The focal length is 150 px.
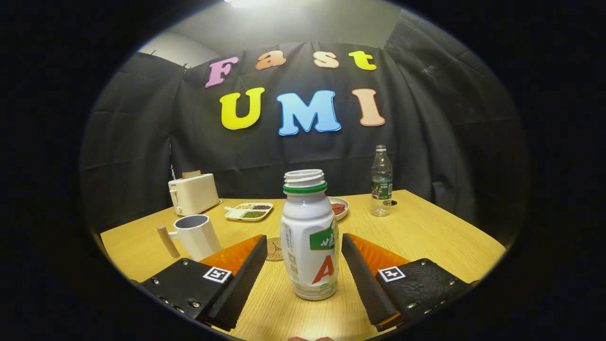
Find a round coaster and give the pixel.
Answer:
(273, 248)

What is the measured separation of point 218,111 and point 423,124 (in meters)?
1.223

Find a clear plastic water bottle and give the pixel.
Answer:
(381,182)

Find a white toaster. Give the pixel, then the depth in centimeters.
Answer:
(193, 193), 46.8 centimeters

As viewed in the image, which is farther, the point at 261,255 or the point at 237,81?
the point at 237,81

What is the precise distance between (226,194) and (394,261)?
0.914 meters

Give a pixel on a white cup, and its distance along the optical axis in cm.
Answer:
[197,235], 17.3 cm

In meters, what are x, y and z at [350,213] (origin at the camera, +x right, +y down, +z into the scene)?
(0.129, 0.126, 0.433)

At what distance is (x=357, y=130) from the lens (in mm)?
732

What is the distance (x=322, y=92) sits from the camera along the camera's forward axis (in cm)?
72.3

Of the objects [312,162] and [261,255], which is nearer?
[261,255]

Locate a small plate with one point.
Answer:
(342,207)

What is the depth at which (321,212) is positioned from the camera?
11.8 centimetres

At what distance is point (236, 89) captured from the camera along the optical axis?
751mm

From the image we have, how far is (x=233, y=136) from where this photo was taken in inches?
30.77

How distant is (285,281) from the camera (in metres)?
0.175

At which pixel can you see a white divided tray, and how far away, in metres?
(248, 211), 0.461 metres

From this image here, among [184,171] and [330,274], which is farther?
[184,171]

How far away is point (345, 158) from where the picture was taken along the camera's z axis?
2.467 ft

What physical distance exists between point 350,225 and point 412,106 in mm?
833

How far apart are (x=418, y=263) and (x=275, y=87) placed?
0.964 metres

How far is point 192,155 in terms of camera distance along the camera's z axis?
815mm

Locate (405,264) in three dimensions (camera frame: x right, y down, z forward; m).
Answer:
(0.063, 0.064, 0.068)
